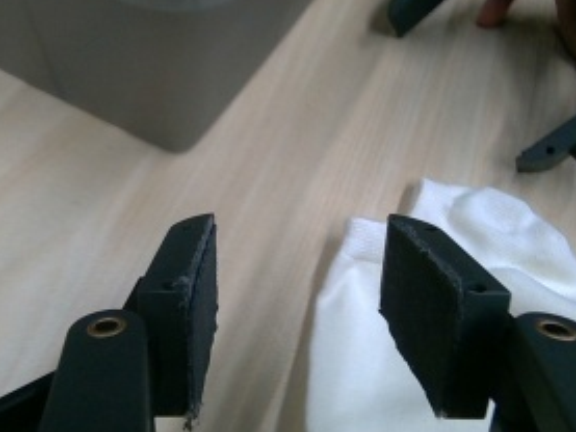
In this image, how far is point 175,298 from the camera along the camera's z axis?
0.070 metres

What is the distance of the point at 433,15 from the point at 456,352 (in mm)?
227

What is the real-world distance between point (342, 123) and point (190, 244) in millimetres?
129

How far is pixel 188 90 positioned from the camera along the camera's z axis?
0.145 metres

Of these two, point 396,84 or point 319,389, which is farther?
point 396,84

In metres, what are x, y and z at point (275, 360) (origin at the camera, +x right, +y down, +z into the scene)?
(-0.004, 0.046, 0.145)

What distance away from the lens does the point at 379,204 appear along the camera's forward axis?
183 millimetres

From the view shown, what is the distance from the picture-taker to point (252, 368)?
14.2cm

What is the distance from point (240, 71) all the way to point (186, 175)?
4.7 cm

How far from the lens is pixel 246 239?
0.536 feet

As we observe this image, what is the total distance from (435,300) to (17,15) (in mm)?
151

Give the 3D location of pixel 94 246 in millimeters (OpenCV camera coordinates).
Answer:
(-66, 10, 151)

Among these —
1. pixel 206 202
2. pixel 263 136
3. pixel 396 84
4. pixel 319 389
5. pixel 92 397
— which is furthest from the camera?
pixel 396 84

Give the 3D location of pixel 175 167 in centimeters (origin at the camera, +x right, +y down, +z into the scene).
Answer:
(-4.4, -1.9, 17.3)

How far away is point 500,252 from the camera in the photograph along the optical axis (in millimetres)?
164

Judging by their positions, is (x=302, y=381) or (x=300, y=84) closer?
(x=302, y=381)

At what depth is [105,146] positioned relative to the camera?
0.171 meters

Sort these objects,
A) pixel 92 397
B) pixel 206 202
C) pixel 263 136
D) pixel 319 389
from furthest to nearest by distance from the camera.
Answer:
pixel 263 136 > pixel 206 202 > pixel 319 389 > pixel 92 397

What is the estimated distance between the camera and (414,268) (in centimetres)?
8.7

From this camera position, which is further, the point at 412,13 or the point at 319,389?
the point at 412,13

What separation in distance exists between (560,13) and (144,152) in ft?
0.769

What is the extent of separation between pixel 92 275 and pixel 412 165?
0.442 feet

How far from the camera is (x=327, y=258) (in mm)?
167
